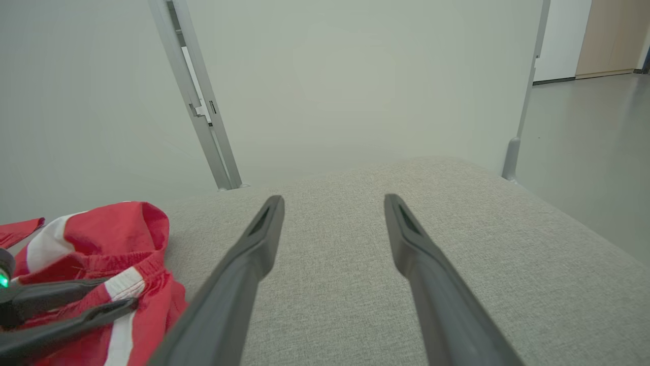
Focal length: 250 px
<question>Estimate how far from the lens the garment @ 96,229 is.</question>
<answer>246mm</answer>
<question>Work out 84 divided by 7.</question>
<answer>12</answer>
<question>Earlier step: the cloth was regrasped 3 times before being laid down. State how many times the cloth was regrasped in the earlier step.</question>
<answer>3 times</answer>
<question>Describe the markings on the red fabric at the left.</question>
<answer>The red fabric has white stripes or bands on it.</answer>
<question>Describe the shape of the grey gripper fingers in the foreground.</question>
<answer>Long and tapered</answer>
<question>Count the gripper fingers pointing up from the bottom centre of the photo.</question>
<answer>Two</answer>
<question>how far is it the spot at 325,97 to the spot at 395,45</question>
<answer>233mm</answer>
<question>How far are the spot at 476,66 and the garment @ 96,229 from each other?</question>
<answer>911mm</answer>
